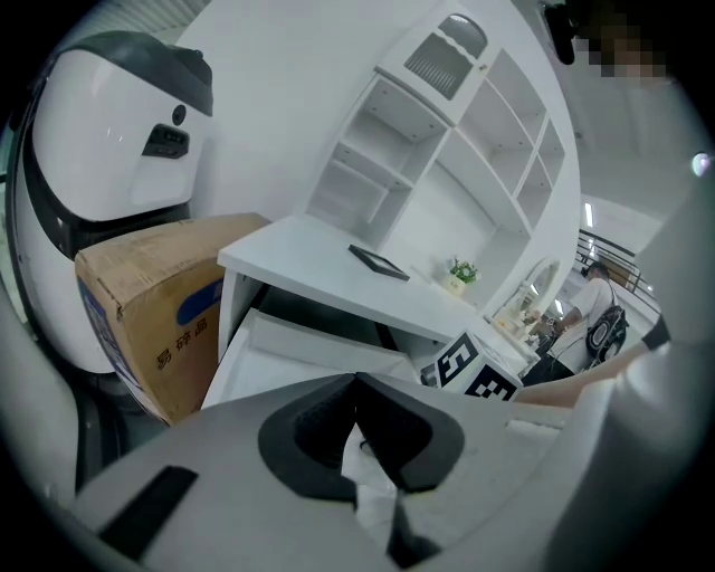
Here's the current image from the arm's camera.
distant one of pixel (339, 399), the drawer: the drawer
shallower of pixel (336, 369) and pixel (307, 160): pixel (336, 369)
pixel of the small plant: (460, 270)
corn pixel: not in view
